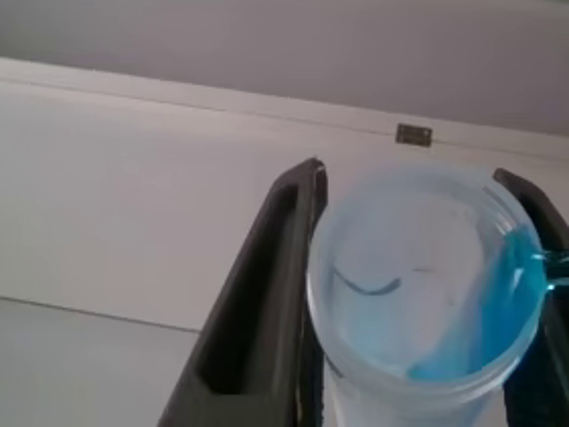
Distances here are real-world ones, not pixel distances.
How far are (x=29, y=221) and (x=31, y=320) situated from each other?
231mm

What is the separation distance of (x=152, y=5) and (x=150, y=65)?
4.06 inches

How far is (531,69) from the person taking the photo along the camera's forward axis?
0.960 meters

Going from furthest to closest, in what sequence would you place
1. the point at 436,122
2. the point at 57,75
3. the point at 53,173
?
the point at 53,173
the point at 57,75
the point at 436,122

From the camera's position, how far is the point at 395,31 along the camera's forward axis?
0.973 metres

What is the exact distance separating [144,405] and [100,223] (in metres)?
0.329

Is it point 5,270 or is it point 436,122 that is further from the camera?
point 5,270

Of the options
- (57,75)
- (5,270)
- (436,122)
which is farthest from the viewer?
(5,270)

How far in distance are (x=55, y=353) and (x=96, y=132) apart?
0.470 meters

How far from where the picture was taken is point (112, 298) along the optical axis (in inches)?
44.66

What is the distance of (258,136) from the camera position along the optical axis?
0.831 metres

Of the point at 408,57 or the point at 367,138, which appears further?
the point at 408,57

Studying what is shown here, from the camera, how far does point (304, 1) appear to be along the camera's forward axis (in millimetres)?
979

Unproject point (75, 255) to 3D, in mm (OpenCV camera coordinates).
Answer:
(-331, 68, 1080)

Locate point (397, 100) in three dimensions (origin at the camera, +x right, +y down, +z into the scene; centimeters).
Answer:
(18.2, -18.0, 102.9)

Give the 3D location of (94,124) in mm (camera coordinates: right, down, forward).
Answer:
(-248, -118, 887)

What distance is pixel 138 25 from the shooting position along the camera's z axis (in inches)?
41.81

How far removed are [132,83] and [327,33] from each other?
31.1 cm

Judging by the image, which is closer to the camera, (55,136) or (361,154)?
(361,154)

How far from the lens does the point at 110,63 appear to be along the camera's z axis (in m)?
1.114

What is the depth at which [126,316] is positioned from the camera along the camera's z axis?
1158mm

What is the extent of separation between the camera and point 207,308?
108.7 cm

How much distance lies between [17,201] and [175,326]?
325mm
